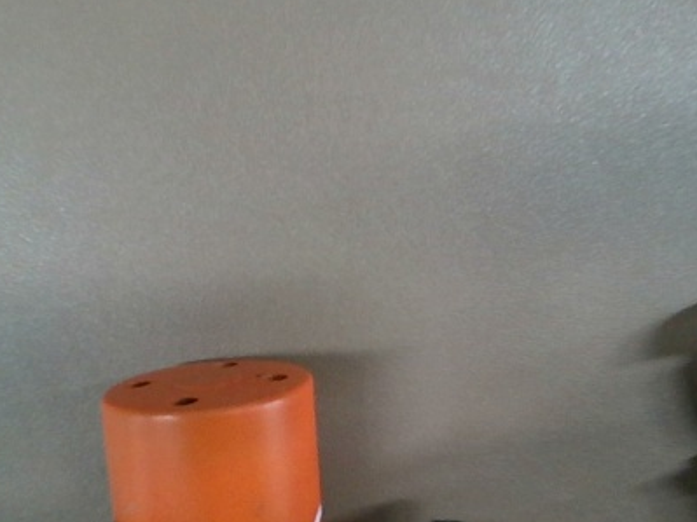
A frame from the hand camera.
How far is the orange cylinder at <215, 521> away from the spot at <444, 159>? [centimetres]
9.4 centimetres
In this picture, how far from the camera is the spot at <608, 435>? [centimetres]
16.6 centimetres
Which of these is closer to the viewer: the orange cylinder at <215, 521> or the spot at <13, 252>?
the orange cylinder at <215, 521>
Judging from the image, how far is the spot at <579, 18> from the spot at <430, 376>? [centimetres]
8.9 centimetres
